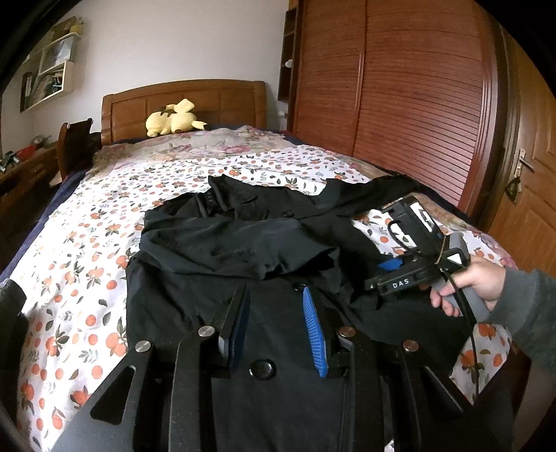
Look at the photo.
the wooden headboard at (231, 104) further than 1000 millimeters from cam
Yes.
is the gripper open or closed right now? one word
open
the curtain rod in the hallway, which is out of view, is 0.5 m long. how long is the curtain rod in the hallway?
the curtain rod in the hallway is 0.5 m long.
How much depth separates the surface at (448, 256) from the surface at (182, 71), in mm?
1115 millimeters.
What depth does the camera see the large black button-front coat at (243, 250) at, in mm?
336 millimeters.
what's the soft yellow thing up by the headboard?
it looks like a yellow plush toy.
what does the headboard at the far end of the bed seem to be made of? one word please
wood
Estimate, in the real 3D scene, the distance from the wooden headboard at (231, 104) to the large black button-front coat at (243, 250). Answer in mm.
1655 millimeters.
